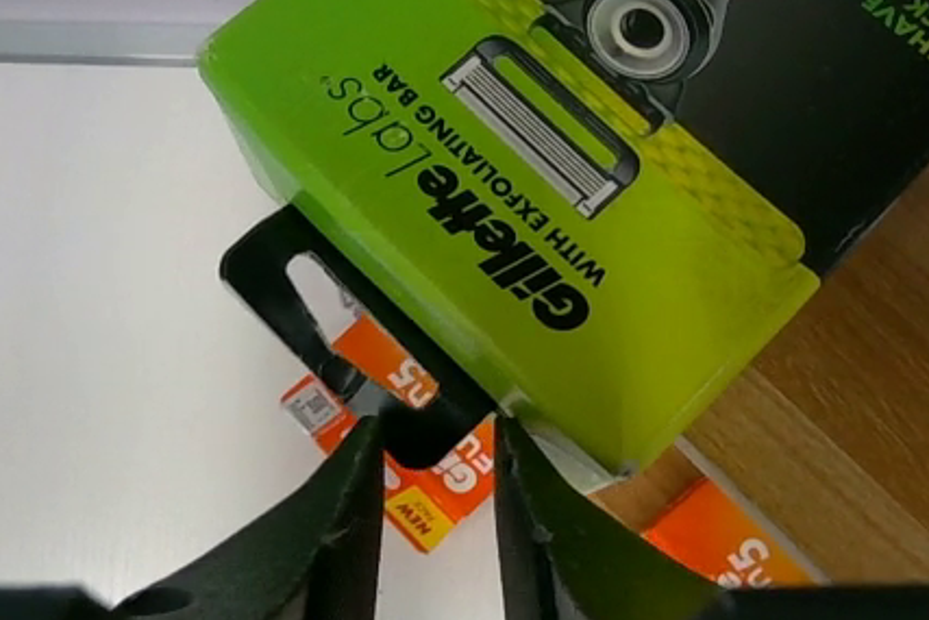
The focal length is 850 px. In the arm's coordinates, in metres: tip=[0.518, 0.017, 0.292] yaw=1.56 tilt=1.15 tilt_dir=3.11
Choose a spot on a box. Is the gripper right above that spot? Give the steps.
Box: at (610, 81)
Where the gripper would land: (433, 440)
Offset right in the image ≈ 0.026 m
Offset up in the image ≈ 0.050 m
Image right, in the arm's axes = (cos(yaw), sin(yaw)) = (cos(1.56), sin(1.56)) = (0.011, 1.000)
Image up, in the arm's axes = (-sin(yaw), cos(yaw)) = (-1.000, 0.011)
Move = offset right × image right + offset up × image up = 0.026 × (0.011, 1.000) + 0.050 × (-1.000, 0.011) = (-0.050, 0.027) m
Goal = tip + move = (0.518, 0.017) + (-0.050, 0.027) = (0.468, 0.044) m
Length of the move = √((-0.050)² + 0.027²) = 0.057 m
Lined up (within 0.02 m)? 0.057 ≥ 0.02, so no
